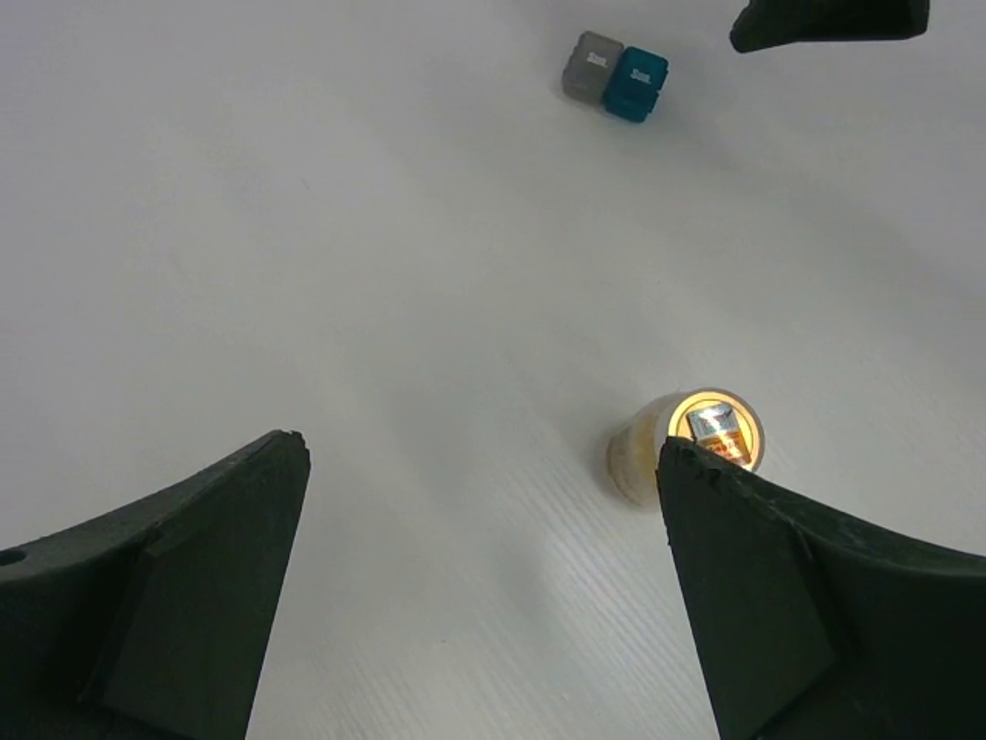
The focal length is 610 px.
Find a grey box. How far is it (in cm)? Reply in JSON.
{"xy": [590, 68], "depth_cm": 36.2}
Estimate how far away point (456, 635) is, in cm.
29.6
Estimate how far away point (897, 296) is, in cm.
35.1
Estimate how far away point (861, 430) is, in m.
0.329
